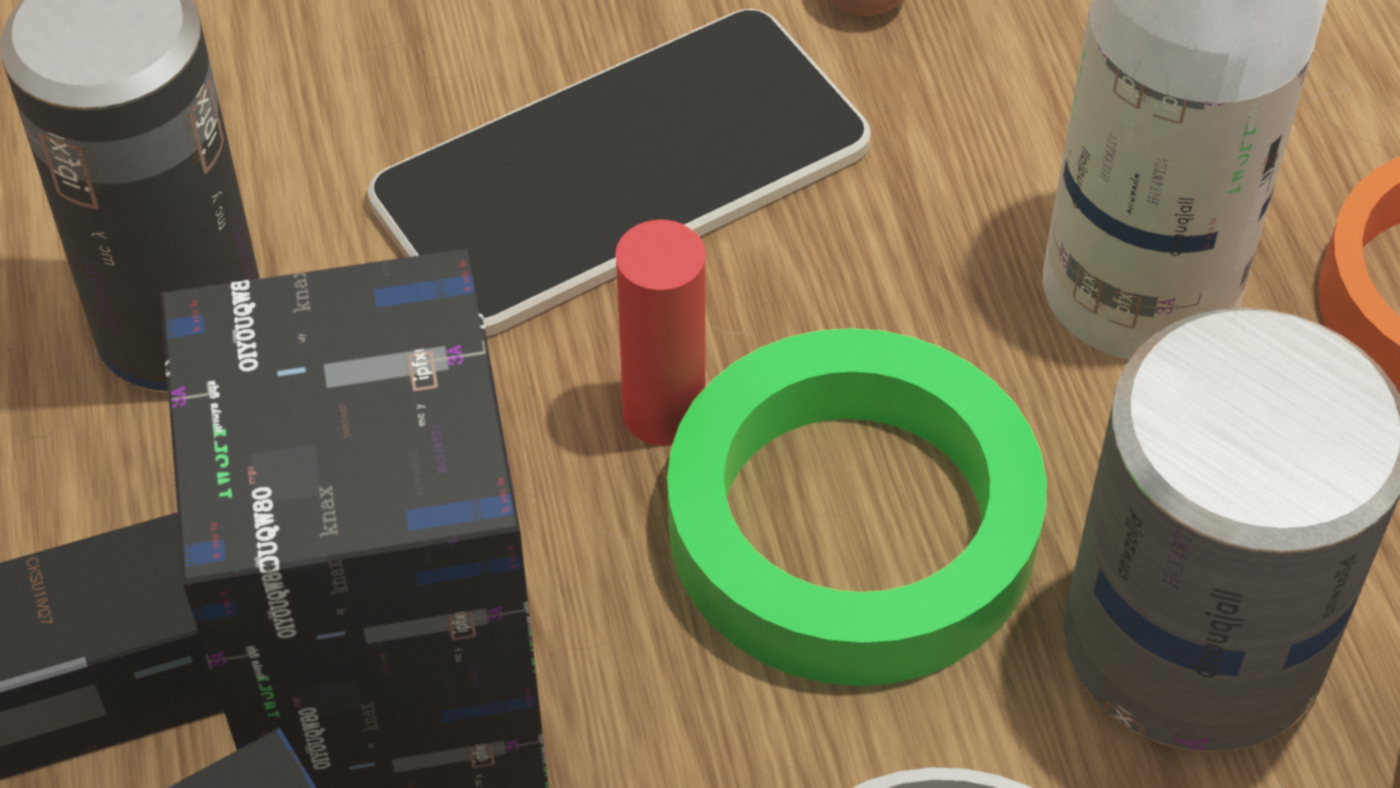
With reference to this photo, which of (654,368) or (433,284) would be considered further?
(654,368)

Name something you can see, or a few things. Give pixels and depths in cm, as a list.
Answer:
- cylinder [660, 326]: 68.8 cm
- box [355, 523]: 47.4 cm

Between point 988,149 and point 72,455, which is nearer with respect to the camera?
point 72,455

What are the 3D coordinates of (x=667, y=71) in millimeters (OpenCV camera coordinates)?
(-11, -107, 815)

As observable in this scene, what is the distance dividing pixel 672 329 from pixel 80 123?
0.558 feet

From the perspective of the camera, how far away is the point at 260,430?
487 mm

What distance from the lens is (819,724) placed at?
0.68 metres

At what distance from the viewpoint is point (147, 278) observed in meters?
0.70

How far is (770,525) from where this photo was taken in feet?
2.36

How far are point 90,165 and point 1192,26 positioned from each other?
0.29m

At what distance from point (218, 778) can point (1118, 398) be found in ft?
0.84

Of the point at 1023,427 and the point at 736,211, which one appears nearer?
the point at 1023,427

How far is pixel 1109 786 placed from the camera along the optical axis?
66.9cm

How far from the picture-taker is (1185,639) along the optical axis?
0.63 metres

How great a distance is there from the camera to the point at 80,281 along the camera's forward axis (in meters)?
0.71

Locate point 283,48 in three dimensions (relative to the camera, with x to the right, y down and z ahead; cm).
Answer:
(-14.1, -11.7, 83.3)

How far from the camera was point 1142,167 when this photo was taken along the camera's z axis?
68.7cm

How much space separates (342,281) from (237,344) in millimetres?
26
